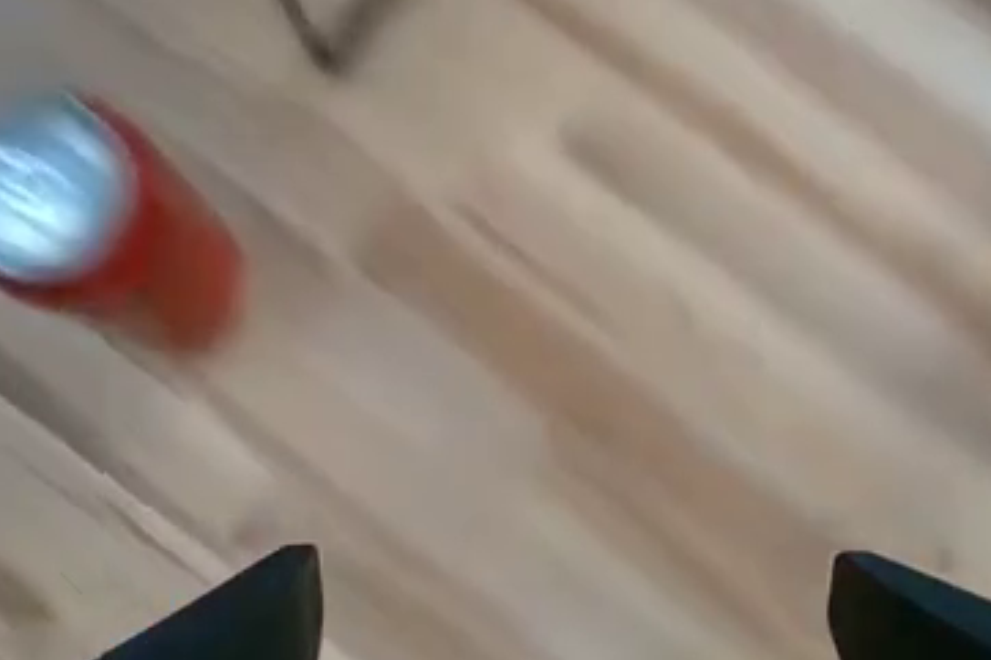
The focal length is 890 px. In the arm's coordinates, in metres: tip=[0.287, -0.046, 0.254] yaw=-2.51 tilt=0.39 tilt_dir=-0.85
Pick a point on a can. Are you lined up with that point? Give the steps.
Can: at (64, 206)
Spot straight below the gripper: (562, 492)
Error right in the image ≈ -0.145 m
Error up in the image ≈ 0.085 m
Image right, in the arm's axes = (cos(yaw), sin(yaw)) = (cos(-2.51), sin(-2.51)) = (-0.807, -0.590)
Image up, in the arm's axes = (-sin(yaw), cos(yaw)) = (0.590, -0.807)
Move = error right · image right + error up · image up = -0.145 · (-0.807, -0.590) + 0.085 · (0.590, -0.807) = (0.167, 0.017) m
Target = tip + move = (0.287, -0.046) + (0.167, 0.017) = (0.454, -0.029) m
Length of the move = √(0.167² + 0.017²) = 0.168 m
Lined up (within 0.02 m)? 0.168 ≥ 0.02, so no
